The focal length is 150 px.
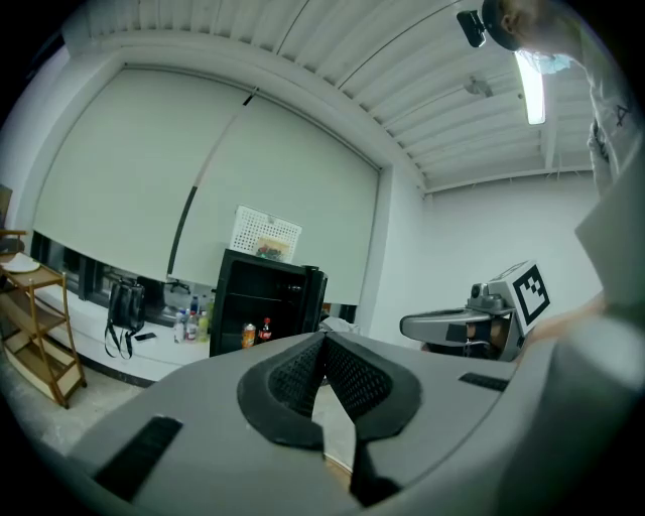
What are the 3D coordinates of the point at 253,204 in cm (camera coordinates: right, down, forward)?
(-54.5, -40.2, 107.1)

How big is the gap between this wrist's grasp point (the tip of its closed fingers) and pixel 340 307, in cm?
189.5

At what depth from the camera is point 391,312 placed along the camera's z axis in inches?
67.20

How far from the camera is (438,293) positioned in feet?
6.126

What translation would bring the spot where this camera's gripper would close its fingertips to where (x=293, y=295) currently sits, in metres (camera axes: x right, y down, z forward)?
(-0.155, 0.134, 0.595)

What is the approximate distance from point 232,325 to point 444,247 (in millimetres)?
2650

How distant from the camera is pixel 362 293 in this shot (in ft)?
5.573

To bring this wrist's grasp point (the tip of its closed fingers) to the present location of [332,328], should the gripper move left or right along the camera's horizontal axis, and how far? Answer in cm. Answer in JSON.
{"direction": "right", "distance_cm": 6.1}

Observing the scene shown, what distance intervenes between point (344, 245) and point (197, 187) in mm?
1369

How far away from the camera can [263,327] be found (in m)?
0.703

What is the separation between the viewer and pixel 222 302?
1.566ft

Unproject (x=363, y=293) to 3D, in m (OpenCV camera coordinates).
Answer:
(0.441, 0.428, 1.687)

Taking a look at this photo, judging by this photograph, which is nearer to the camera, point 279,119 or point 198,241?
point 198,241

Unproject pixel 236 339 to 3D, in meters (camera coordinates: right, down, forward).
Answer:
(-0.464, 0.435, 0.678)

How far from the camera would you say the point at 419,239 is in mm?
2123

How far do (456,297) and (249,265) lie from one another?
242.4cm

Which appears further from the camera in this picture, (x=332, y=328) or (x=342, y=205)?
(x=342, y=205)

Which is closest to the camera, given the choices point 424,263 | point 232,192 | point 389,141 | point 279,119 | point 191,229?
point 191,229

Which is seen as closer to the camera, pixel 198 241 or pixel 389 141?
pixel 198 241

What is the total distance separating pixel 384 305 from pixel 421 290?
0.913 m

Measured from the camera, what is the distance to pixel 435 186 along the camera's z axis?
6.873 feet

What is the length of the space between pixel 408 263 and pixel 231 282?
6.697 feet

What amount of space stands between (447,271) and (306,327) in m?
2.214

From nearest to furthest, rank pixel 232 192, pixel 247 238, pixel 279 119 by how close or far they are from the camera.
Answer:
pixel 247 238 < pixel 232 192 < pixel 279 119

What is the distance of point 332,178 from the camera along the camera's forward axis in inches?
58.02

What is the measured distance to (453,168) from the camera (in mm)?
1774

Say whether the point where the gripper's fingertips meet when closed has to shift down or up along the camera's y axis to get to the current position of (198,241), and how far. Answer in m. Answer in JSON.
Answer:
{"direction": "up", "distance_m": 0.157}
